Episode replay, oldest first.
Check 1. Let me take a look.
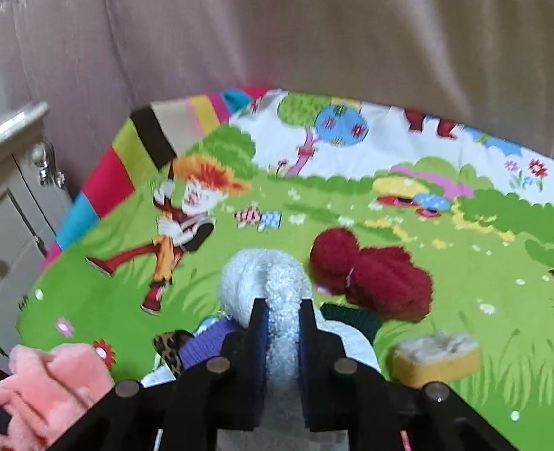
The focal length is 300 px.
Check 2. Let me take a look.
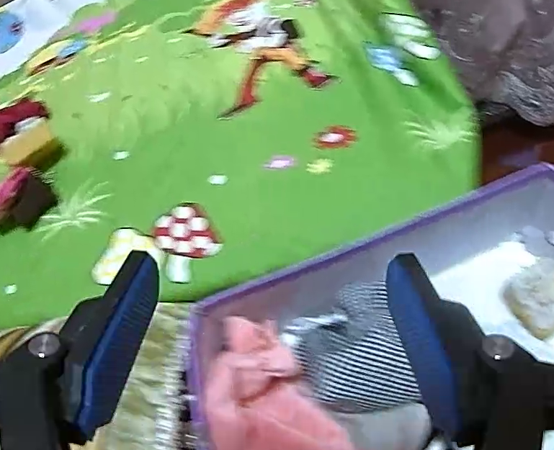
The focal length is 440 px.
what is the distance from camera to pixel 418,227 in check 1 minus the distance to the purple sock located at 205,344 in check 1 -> 16.0 centimeters
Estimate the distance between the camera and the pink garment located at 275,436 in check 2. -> 26.5 centimeters
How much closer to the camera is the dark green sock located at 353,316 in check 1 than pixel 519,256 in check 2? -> 11.9 centimeters
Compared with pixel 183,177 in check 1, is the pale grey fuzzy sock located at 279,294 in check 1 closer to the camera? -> yep
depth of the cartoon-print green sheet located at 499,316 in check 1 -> 25.0 centimeters
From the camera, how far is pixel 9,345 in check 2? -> 25.7 centimeters
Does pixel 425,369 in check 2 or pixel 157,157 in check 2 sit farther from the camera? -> pixel 157,157 in check 2
